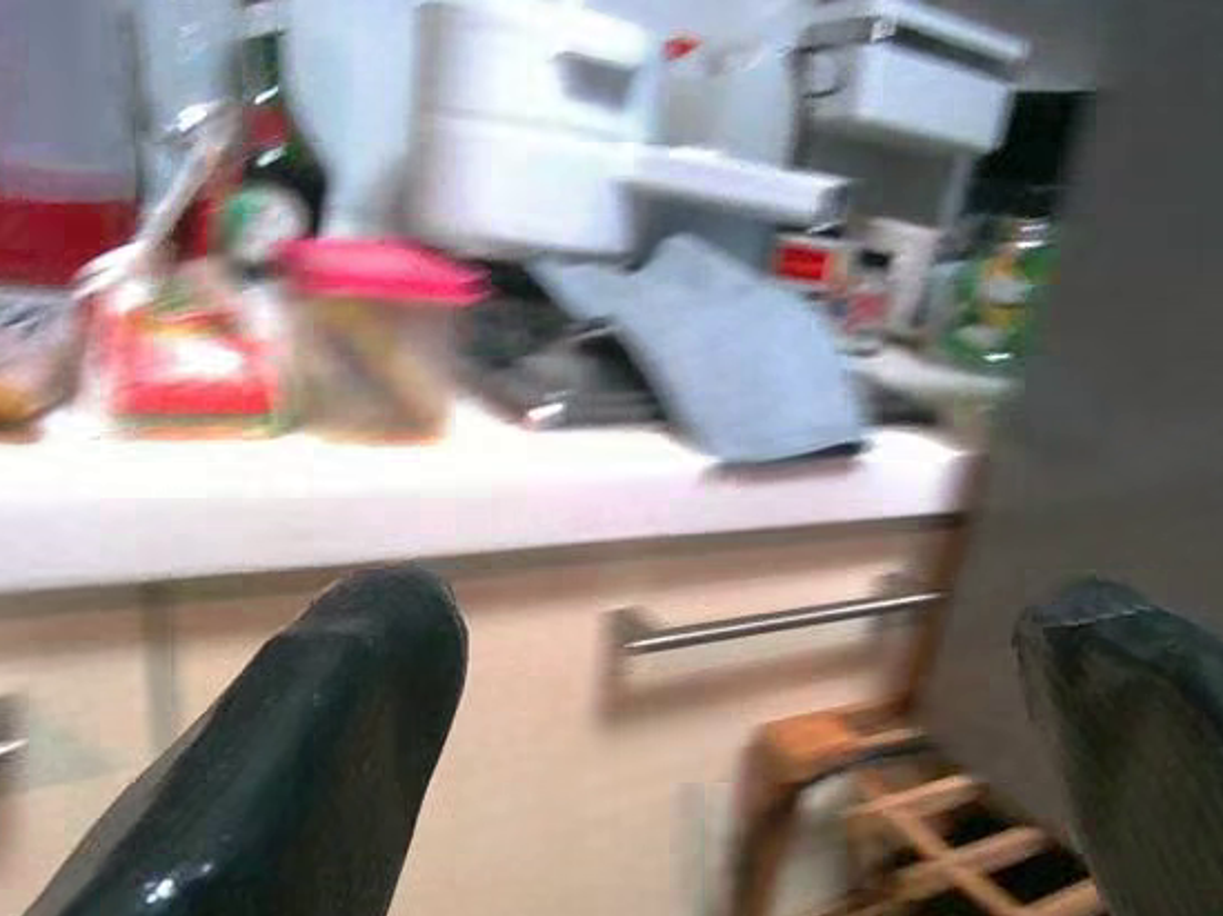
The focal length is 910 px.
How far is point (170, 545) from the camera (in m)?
0.300
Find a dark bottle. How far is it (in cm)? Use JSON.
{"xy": [276, 205], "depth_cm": 67.9}
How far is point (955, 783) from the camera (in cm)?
48.7
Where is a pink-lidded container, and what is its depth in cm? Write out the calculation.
Pixel: (381, 305)
Edge pixels: (294, 339), (456, 339)
Apparent size = 456 − 294 = 162 px
Actual size ≈ 5.8 cm
Depth = focal length × actual size ÷ apparent size = 910 × 5.8 ÷ 162 = 32.6 cm
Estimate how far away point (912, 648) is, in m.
0.541
